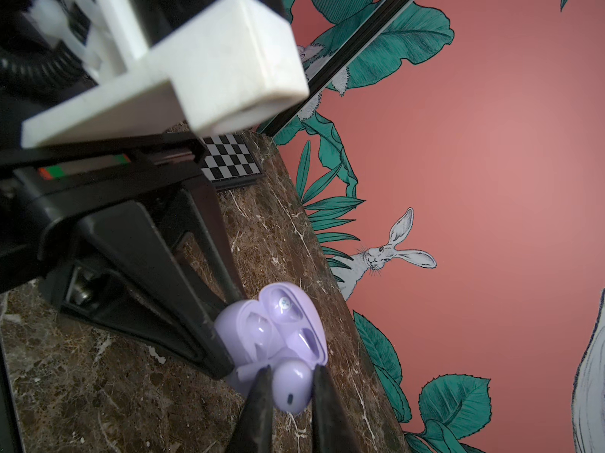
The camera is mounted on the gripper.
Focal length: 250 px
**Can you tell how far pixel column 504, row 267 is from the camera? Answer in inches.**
roughly 25.6 in

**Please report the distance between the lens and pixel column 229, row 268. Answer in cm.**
roughly 12.5 cm

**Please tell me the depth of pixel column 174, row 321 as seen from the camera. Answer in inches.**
roughly 3.9 in

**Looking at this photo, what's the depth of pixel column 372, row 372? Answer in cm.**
roughly 76.3 cm

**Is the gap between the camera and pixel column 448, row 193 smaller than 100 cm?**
yes

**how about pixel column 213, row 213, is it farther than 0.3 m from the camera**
no

